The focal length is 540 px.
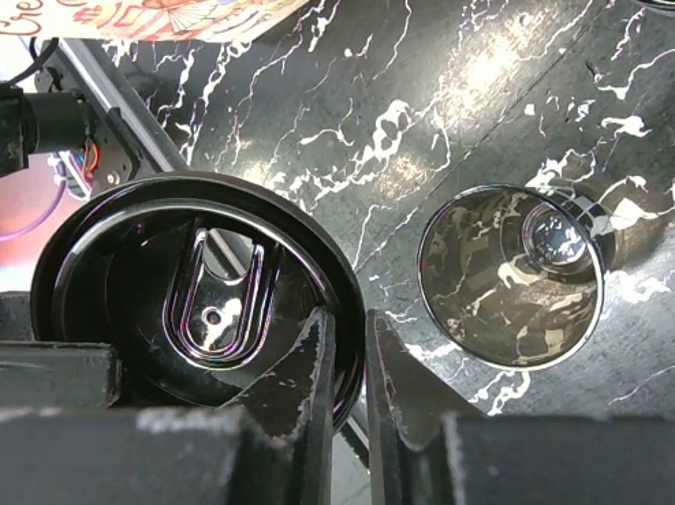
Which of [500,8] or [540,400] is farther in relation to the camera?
[540,400]

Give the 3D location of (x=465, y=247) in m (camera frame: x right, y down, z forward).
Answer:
(0.069, -0.003, 0.289)

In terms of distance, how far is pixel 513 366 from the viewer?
0.248 metres

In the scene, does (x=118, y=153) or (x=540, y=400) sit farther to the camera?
(x=118, y=153)

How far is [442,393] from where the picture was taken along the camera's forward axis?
0.281ft

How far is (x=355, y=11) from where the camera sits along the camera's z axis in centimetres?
36.2

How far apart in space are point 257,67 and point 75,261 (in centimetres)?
32.5

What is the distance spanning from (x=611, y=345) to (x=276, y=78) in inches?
12.00

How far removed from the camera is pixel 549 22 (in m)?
0.288

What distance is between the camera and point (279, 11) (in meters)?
0.374

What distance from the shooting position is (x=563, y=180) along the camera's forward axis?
30.4cm

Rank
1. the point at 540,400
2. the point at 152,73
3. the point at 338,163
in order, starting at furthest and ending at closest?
1. the point at 152,73
2. the point at 338,163
3. the point at 540,400

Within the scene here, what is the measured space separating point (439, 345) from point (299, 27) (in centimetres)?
25.5

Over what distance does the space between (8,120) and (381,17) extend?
36.9 cm

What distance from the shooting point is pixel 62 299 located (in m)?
0.145

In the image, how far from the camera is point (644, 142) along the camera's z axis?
27.4 centimetres

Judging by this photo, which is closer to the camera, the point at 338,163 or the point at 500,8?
the point at 500,8

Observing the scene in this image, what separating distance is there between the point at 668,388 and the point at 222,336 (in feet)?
0.873

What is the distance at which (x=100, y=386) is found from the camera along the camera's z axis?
123mm

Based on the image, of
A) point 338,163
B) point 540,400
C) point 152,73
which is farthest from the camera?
point 152,73

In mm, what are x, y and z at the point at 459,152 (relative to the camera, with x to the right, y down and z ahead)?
(78, -64, 340)

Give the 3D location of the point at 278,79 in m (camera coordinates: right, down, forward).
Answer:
(-0.046, -0.136, 0.420)

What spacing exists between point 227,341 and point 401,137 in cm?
24.5
